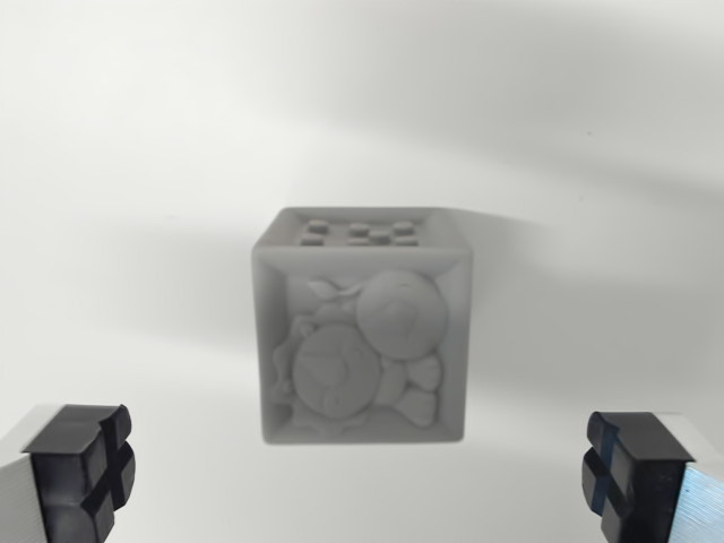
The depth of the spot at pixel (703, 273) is 7.6 in.
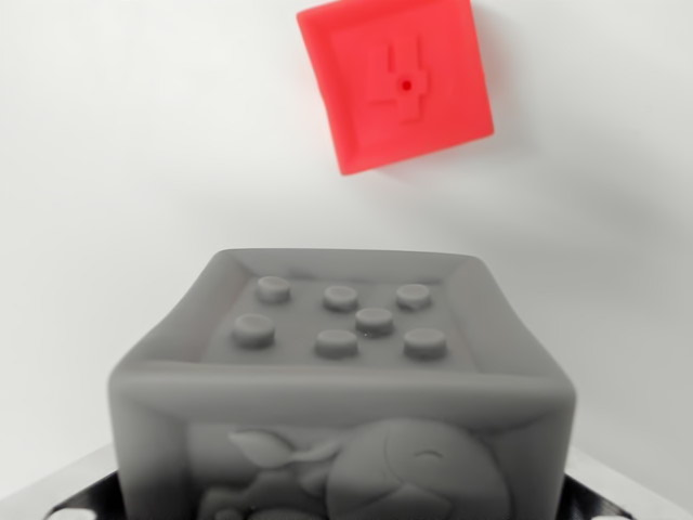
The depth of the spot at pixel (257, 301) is 3.7 in.
